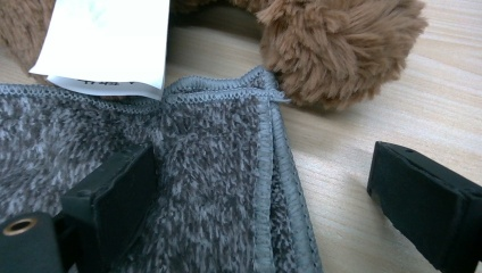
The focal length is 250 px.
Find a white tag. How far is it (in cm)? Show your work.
Location: (105, 48)
Opposite edges: (45, 42), (165, 49)
Size in the image = sqrt((165 - 45)^2 + (49 - 42)^2) = 120 px
True size: about 4.3 cm
Depth = focal length * true size / size in the image = 250 * 4.3 / 120 = 9.0 cm
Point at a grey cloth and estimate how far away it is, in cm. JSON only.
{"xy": [227, 224], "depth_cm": 8.0}
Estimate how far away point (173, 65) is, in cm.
13.8
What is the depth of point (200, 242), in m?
0.079
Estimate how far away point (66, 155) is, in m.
0.092
